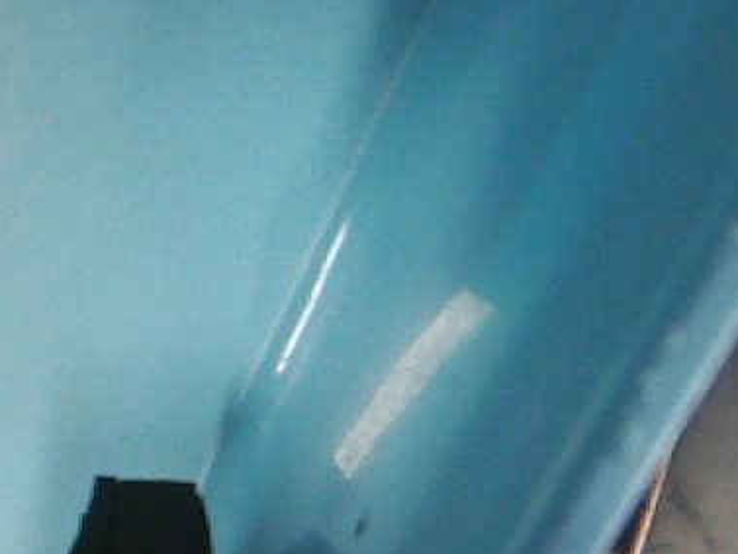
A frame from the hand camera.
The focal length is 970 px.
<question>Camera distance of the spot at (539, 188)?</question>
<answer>84 mm</answer>
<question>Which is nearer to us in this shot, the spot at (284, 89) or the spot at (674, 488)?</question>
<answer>The spot at (284, 89)</answer>
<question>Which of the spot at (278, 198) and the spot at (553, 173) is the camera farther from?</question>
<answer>The spot at (278, 198)</answer>
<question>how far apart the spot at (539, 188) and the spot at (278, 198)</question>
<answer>69 mm</answer>
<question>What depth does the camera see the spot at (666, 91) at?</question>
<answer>72 mm</answer>
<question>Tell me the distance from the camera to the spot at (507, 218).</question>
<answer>87 mm</answer>
